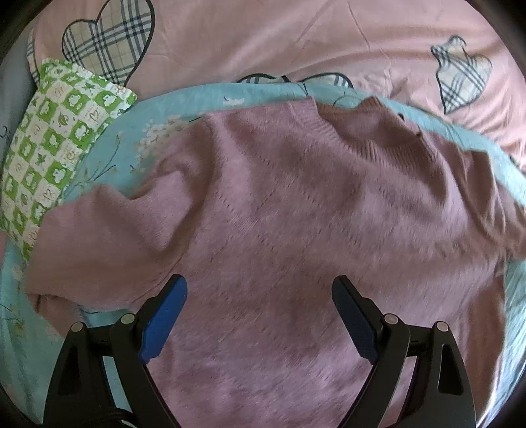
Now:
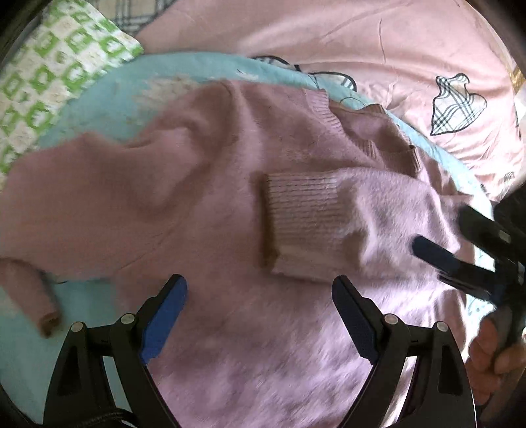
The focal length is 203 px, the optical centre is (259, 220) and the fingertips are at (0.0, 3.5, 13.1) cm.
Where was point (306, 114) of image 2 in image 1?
[292, 129]
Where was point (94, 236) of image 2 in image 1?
[114, 275]
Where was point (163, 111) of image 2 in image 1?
[159, 157]
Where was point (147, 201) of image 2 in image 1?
[151, 244]
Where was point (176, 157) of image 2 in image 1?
[172, 200]
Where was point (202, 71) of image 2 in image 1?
[191, 108]
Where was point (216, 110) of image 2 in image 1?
[201, 149]
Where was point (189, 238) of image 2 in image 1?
[188, 272]
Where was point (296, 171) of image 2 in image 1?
[286, 192]
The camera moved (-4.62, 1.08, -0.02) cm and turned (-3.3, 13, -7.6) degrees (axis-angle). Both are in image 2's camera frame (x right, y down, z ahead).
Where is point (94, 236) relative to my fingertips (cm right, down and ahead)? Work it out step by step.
In image 1: (114, 275)
Lens distortion: too large to triangulate
Estimated depth ≈ 12.1 cm
Right of the camera ≈ -13.1 cm
Down from the camera ≈ 1.3 cm
Offset = (right, down, depth) − fingertips = (-13.1, 1.3, 12.1) − (0.0, 3.5, 13.1) = (-13.1, -2.2, -1.0) cm
Between the fingers? no
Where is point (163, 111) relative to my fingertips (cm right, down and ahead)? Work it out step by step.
In image 1: (159, 157)
Lens distortion: noticeable, but triangulation still works here
Corrected for the turn = (159, 157) rotated by (3.3, -13, 7.6) degrees = (102, 115)
Parallax in x = 102 − 163 = -61 px
Pixels from centre = 102 − 259 = -157 px
Depth = (focal length × move right − pixels from centre × move ahead) ÷ parallax = (203 × (-4.62) − (-157) × (-0.02)) ÷ (-61) = (-937.86 − 3.14) ÷ (-61) = -941 ÷ (-61) = 15.4 cm
Right of the camera ≈ -9.0 cm
Down from the camera ≈ -10.1 cm
Offset = (right, down, depth) − fingertips = (-9.0, -10.1, 15.4) − (0.0, 3.5, 13.1) = (-9.0, -13.6, 2.3) cm
Between the fingers? no
